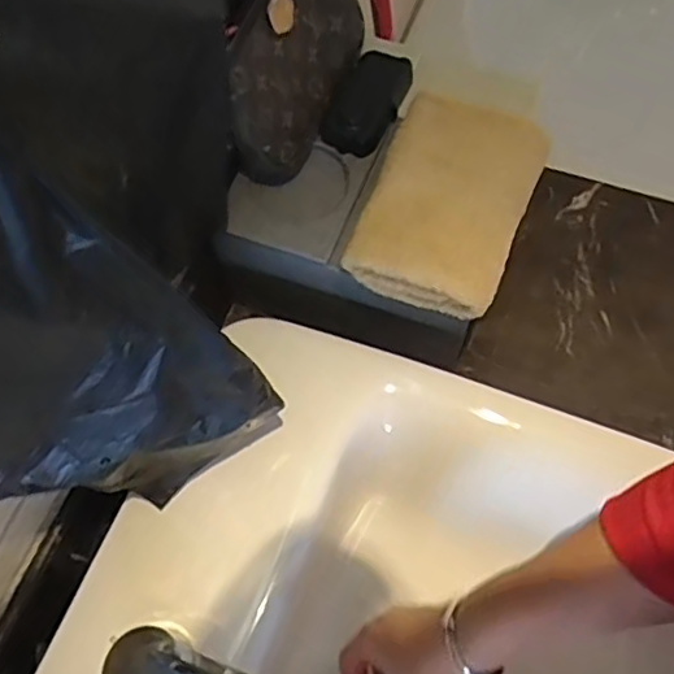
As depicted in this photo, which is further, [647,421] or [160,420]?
[647,421]

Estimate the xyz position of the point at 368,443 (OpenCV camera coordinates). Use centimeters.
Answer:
(2.6, 8.8, 61.1)

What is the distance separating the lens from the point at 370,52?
68.8 cm

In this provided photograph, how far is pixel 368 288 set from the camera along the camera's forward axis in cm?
57.7

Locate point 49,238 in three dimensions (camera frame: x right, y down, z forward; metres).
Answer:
(-0.124, -0.043, 0.315)

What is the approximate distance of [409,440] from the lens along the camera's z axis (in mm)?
604

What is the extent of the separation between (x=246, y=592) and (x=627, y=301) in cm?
46.1

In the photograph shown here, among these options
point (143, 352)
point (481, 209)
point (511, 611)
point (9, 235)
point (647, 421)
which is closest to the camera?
point (9, 235)

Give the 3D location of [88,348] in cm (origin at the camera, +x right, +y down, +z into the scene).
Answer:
(-12.5, 0.6, 37.0)

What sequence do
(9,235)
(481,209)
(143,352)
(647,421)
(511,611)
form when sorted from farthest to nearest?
1. (647,421)
2. (481,209)
3. (511,611)
4. (143,352)
5. (9,235)

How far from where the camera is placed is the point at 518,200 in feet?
1.923

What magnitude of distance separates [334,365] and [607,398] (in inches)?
10.44

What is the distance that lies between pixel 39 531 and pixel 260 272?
0.887ft

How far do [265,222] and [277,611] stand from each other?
299 millimetres

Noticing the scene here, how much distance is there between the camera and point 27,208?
30.1cm

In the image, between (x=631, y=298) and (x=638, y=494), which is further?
(x=631, y=298)

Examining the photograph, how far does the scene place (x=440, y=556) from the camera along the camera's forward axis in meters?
0.610

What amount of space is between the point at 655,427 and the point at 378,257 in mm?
318

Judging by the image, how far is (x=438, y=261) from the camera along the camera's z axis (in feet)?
1.769

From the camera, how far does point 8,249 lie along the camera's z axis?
0.294 m

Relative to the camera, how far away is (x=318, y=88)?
64.9cm

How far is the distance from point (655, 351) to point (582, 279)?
0.320 ft

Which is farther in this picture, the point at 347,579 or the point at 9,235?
the point at 347,579
